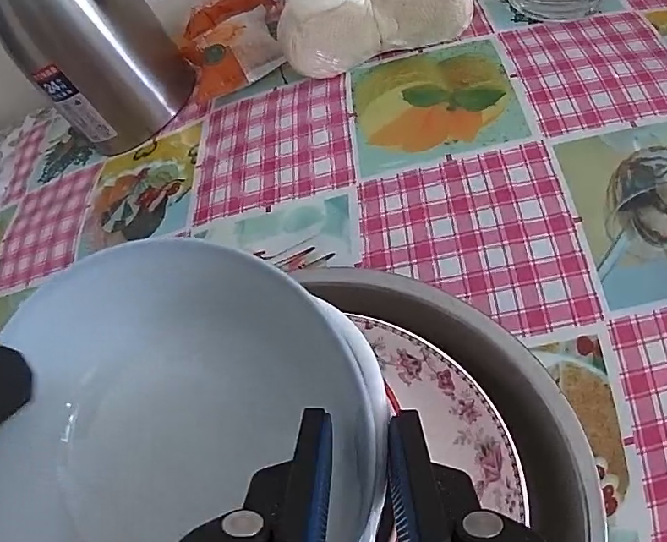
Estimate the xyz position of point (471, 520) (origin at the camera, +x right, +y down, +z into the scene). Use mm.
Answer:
(23, 41, 77)

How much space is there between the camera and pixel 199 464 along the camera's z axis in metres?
0.143

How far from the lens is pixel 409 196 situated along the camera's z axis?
311 mm

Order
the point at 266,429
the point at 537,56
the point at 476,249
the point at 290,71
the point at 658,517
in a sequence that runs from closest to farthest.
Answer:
1. the point at 266,429
2. the point at 658,517
3. the point at 476,249
4. the point at 537,56
5. the point at 290,71

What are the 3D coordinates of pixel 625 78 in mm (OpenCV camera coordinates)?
(196, -133, 296)

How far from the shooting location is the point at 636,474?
193 mm

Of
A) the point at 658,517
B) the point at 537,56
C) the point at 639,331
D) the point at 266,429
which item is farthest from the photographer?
the point at 537,56

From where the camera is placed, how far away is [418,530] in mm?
78

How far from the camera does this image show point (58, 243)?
16.42 inches

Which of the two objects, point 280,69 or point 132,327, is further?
point 280,69

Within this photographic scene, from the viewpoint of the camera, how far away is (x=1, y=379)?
4.66 inches

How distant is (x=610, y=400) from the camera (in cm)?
21.4

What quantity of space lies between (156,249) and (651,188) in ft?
0.858

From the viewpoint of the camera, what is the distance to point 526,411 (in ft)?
0.582

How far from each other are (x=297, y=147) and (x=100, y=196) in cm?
19.4

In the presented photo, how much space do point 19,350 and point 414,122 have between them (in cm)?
28.0

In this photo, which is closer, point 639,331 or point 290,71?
point 639,331

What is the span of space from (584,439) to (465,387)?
0.165 ft

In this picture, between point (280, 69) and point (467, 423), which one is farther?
point (280, 69)

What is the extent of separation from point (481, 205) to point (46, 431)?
0.811 feet

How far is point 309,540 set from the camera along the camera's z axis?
0.077 meters

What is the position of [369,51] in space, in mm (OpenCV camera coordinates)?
(27, -168, 372)

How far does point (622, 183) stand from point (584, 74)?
0.095m
